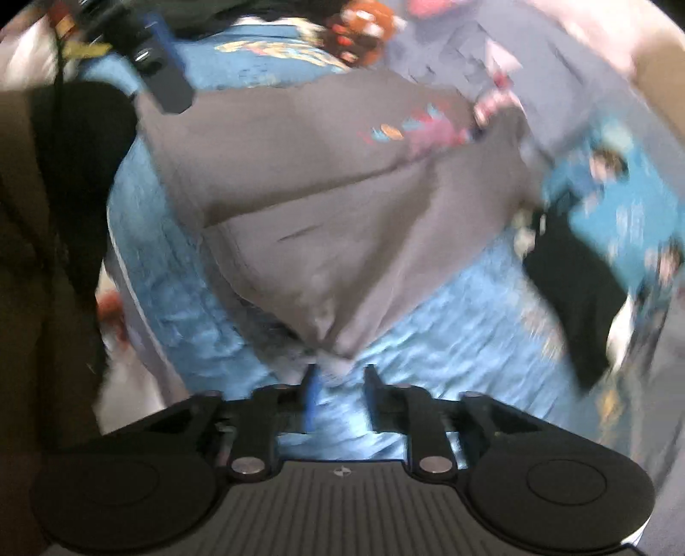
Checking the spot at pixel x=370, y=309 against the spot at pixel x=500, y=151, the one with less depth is the spot at pixel x=370, y=309.
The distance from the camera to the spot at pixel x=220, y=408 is 81 mm.
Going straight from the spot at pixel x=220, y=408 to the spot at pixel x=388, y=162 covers 348 mm.
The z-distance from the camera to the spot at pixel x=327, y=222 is 259 mm.
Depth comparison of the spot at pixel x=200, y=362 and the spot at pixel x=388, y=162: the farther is the spot at pixel x=388, y=162.
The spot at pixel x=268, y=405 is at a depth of 86 mm.
